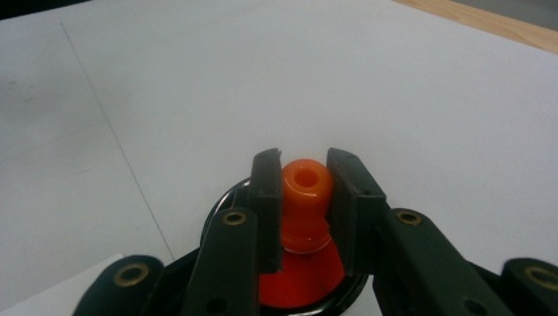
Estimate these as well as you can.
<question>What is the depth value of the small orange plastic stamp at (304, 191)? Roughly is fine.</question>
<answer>About 3 in</answer>
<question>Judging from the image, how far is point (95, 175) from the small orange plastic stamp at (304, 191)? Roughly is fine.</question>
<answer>About 5 in</answer>
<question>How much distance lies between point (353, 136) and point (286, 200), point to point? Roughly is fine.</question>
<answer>About 4 in</answer>
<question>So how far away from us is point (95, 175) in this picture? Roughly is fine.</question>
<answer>About 6 in</answer>
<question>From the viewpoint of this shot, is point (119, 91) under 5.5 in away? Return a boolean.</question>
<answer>False</answer>
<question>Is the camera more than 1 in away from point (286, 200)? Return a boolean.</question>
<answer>True</answer>
